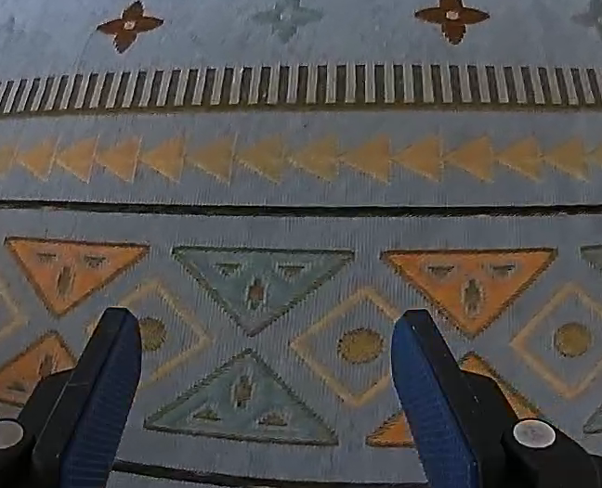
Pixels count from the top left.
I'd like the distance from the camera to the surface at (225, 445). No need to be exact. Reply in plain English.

242 millimeters from the camera.

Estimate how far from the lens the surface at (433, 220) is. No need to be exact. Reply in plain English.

Around 269 millimeters.

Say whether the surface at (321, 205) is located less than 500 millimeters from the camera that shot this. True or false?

true

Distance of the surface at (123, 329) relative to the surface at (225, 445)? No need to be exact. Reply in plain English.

Roughly 149 millimeters.

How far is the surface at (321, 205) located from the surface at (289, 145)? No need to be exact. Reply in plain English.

It's about 38 millimeters.

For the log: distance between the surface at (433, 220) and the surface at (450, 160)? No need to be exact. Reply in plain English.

~34 millimeters

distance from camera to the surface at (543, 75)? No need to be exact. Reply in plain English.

About 291 millimeters from the camera.

